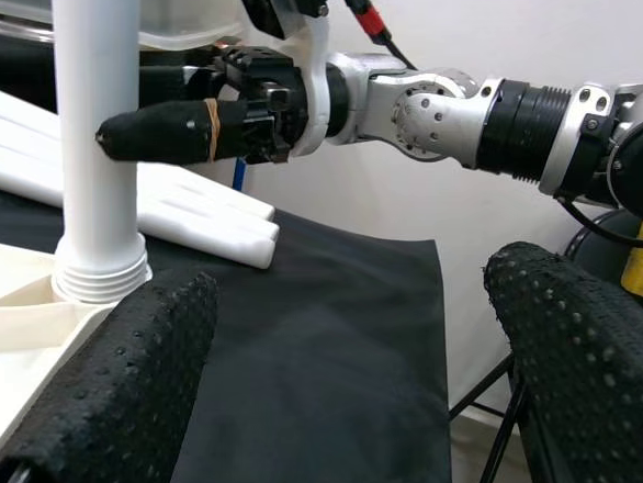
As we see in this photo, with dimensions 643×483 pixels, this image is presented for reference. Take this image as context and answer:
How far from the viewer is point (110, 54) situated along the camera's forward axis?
0.723 ft

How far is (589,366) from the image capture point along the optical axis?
69 millimetres

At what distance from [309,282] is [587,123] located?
251 mm

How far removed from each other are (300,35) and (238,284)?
0.681ft

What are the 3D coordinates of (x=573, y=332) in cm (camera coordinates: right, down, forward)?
(4.2, 1.5, 7.3)

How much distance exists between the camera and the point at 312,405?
0.293 meters

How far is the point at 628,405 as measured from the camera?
62 mm

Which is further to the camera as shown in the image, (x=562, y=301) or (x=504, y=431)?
(x=504, y=431)

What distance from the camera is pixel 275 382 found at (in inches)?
11.84

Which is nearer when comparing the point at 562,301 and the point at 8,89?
the point at 562,301

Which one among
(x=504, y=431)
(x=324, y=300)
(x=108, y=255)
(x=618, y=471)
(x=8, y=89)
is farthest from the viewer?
(x=504, y=431)

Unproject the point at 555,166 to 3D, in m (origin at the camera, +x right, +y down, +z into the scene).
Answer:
(0.140, -0.045, 0.264)

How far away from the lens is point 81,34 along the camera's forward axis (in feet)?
0.701

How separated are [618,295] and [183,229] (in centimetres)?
36.3

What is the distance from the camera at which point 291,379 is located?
307 mm

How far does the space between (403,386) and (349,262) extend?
16.0 centimetres

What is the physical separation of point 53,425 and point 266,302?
317mm

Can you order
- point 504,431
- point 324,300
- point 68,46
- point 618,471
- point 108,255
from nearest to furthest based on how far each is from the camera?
point 618,471
point 68,46
point 108,255
point 324,300
point 504,431

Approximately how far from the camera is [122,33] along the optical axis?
0.721 feet

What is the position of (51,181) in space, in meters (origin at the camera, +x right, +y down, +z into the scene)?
(-0.231, -0.051, 0.378)

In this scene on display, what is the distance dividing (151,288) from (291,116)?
0.202 m

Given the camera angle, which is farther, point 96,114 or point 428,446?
point 428,446

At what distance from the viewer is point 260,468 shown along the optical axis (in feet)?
0.806
